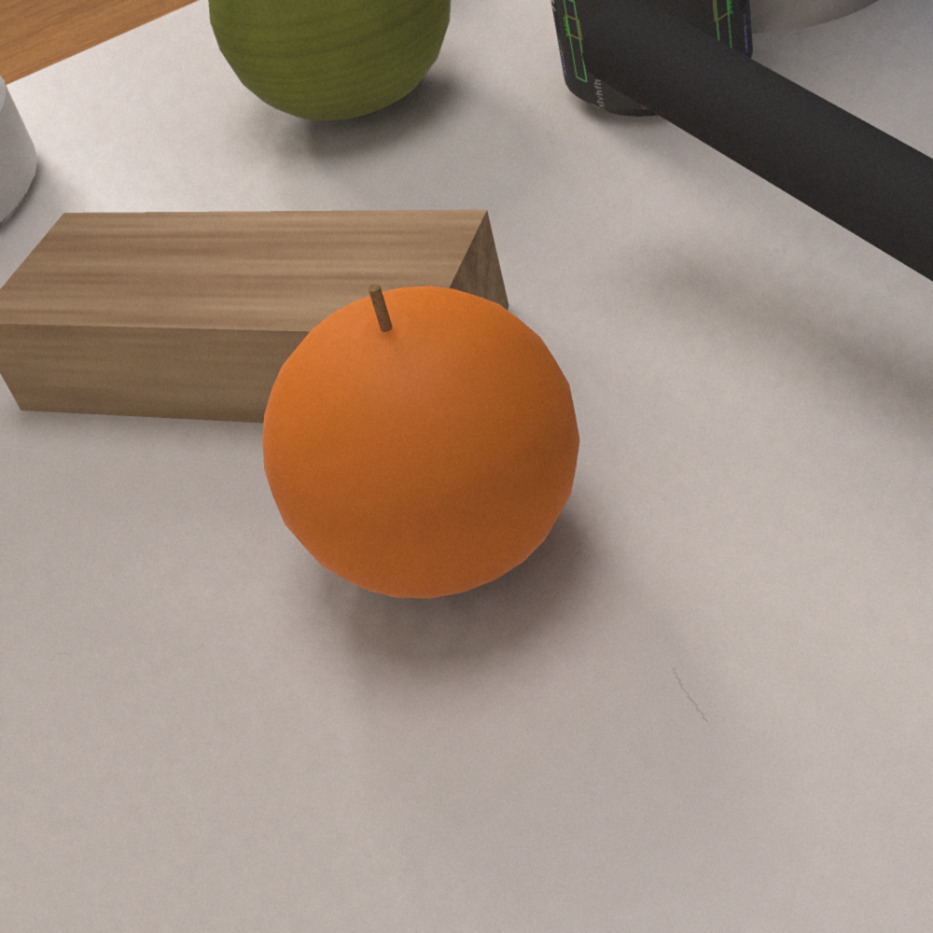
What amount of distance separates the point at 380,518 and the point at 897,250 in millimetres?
125

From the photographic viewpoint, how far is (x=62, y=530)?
0.356m

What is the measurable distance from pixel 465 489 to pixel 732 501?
0.075 m

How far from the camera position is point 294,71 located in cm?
44.5

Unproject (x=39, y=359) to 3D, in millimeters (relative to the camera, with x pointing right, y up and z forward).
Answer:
(-117, 29, 380)

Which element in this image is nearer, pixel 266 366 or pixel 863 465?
pixel 863 465

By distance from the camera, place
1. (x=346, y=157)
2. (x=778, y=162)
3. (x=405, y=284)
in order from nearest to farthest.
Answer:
(x=778, y=162), (x=405, y=284), (x=346, y=157)

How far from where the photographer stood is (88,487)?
36.7 centimetres

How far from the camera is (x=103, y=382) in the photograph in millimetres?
379

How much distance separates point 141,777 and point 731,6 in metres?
0.287

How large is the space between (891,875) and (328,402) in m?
0.136

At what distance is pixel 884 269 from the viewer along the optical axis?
0.365m

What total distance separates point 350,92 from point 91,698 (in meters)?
0.229

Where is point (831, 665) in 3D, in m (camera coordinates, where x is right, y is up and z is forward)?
(0.073, -0.040, 0.278)

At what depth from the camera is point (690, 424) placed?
337 millimetres

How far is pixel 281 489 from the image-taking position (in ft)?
0.946

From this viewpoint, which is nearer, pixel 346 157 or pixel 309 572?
pixel 309 572

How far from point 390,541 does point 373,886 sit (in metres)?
0.066

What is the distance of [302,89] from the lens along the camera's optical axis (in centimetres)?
45.1

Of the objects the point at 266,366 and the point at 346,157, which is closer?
the point at 266,366

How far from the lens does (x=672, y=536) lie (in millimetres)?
312

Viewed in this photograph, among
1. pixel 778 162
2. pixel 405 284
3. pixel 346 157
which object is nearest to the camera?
pixel 778 162

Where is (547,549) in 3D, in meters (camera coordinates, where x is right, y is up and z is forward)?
(0.018, -0.019, 0.317)
